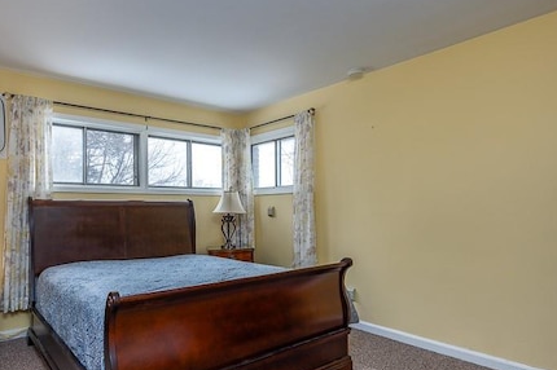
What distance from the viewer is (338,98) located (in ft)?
13.7

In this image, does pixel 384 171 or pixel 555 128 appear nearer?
pixel 555 128

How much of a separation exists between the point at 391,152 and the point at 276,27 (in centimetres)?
158

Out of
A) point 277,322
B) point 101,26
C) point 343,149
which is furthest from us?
point 343,149

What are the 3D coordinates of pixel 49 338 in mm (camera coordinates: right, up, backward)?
(-1704, -1143, -2719)

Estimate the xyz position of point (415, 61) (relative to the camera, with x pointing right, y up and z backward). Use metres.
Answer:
(1.22, 1.10, -3.52)

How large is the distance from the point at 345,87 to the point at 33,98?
122 inches

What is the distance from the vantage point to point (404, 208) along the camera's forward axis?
3.53 m

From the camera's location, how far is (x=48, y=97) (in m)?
3.81

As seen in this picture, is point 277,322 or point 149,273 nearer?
point 277,322

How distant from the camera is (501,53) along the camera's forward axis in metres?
2.98

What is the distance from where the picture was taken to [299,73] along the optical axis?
152 inches

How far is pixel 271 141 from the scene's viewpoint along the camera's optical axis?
16.3 feet

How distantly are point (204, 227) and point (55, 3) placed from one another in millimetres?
2985

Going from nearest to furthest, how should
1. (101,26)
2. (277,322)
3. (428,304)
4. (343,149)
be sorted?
(277,322), (101,26), (428,304), (343,149)

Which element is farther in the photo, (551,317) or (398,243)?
(398,243)

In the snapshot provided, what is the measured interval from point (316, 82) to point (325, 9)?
147 cm

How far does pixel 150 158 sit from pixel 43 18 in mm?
2057

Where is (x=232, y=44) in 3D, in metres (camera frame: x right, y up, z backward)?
(-0.38, 1.14, -3.16)

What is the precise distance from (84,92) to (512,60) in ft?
12.9

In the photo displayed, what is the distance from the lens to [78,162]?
159 inches

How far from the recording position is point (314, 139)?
4320 mm

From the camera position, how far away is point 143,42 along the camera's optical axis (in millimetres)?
3060
